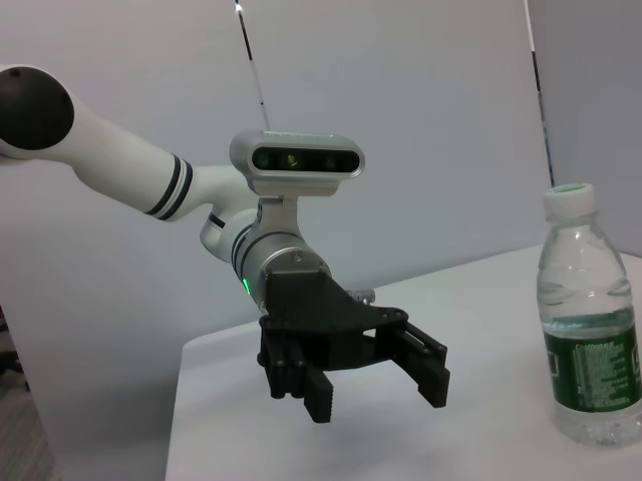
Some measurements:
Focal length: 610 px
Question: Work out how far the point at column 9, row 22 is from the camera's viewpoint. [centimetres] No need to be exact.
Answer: 79 centimetres.

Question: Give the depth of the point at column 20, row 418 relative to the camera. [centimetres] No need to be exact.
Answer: 254 centimetres.

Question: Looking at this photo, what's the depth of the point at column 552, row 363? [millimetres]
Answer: 429 millimetres.

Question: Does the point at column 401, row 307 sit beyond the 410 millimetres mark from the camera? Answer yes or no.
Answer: Yes.

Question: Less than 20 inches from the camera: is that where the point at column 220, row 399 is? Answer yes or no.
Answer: No.

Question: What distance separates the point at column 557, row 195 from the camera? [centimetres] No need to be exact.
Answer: 40 centimetres.

